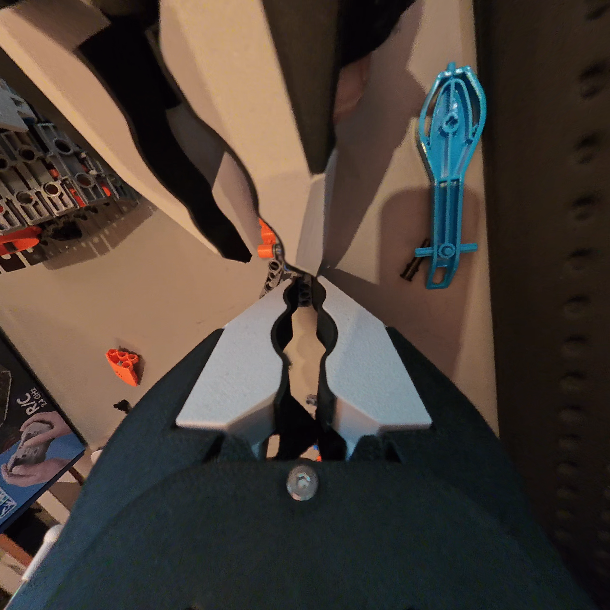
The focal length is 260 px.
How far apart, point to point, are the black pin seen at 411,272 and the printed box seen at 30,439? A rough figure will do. 40cm
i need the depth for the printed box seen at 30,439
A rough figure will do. 26cm
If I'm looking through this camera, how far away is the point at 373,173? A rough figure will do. 13cm
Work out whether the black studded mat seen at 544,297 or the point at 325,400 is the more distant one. The black studded mat seen at 544,297
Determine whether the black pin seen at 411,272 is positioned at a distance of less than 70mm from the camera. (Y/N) N
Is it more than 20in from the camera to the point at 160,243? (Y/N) N
